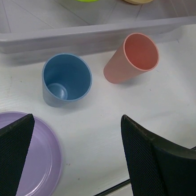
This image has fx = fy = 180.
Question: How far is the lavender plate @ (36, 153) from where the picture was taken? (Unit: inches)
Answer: approximately 14.1 inches

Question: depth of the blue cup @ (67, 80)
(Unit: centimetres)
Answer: approximately 39.1 centimetres

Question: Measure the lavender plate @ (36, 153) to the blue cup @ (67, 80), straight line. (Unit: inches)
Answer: approximately 6.7 inches

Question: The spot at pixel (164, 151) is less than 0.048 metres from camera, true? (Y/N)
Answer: N

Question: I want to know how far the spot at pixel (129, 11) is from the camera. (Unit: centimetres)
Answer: approximately 55.6 centimetres

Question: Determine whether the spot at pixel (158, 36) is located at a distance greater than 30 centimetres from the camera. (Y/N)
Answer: Y

